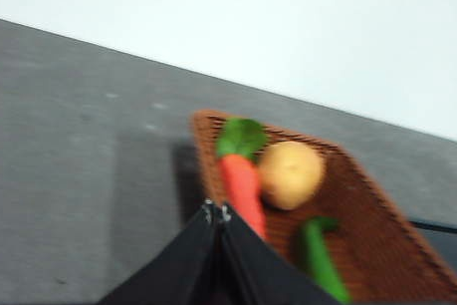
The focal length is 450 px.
Query: Is the brown wicker basket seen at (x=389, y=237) left or right of the gripper, and by how much (m)? Reply in plain English.
Result: 0.151 m to the right to line up with the brown wicker basket.
Query: Tell me how far into the scene the yellow-orange potato sits, measured from the camera. Answer in m. Reply in plain English.
Result: Depth: 0.417 m.
Query: up/down in my cam frame to face the long dark-green pepper
Reply in plain English.
Result: It's down.
Query: Would the gripper still be short of the long dark-green pepper after advancing 0.34 m in the direction it points? Answer yes or no.
Result: No.
Query: Operator here: in the gripper camera, should I jog up or down to aim at the brown wicker basket? Reply in plain English.
Result: Shift down, then it points at the brown wicker basket.
